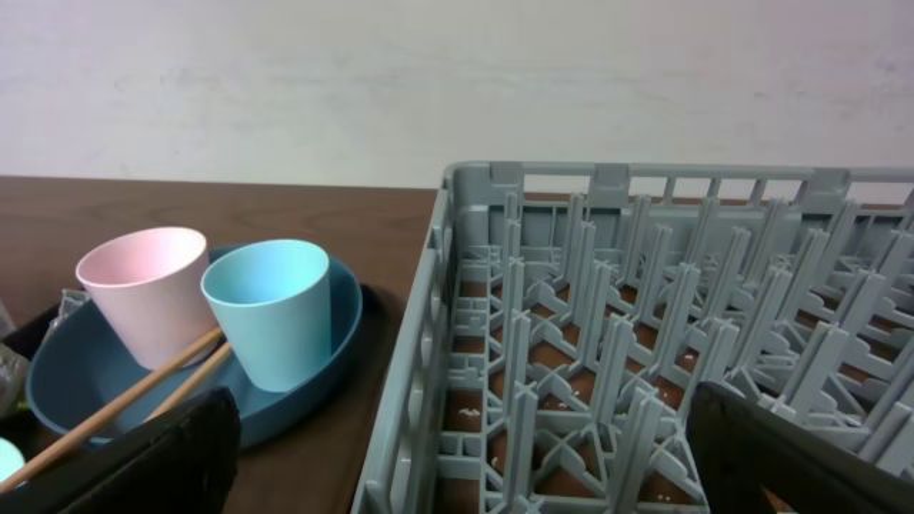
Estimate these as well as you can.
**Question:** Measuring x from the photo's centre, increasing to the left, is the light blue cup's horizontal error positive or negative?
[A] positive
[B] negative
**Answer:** [A] positive

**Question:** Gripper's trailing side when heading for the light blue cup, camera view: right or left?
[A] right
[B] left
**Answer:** [A] right

